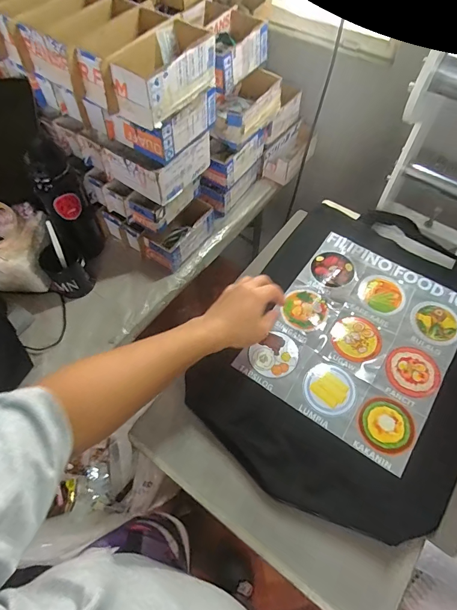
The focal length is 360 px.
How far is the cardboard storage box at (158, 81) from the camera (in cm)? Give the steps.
Edge pixels: (117, 105), (215, 36)
Physical size: about 18.3 cm
Size in the image = sqrt((215 - 117)^2 + (105 - 36)^2) = 120 px
Distance = focal length * physical size / size in the image = 360 * 18.3 / 120 = 54.9 cm
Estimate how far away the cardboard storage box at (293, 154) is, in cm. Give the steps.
Edge pixels: (315, 133), (269, 181)
Physical size: about 17.2 cm
Size in the image = sqrt((315 - 269)^2 + (181 - 133)^2) = 66 px
Distance = focal length * physical size / size in the image = 360 * 17.2 / 66 = 93.8 cm
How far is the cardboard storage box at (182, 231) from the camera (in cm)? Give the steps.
Edge pixels: (206, 203), (150, 260)
Physical size: about 18.0 cm
Size in the image = sqrt((206 - 150)^2 + (260 - 203)^2) = 80 px
Distance = focal length * physical size / size in the image = 360 * 18.0 / 80 = 81.0 cm
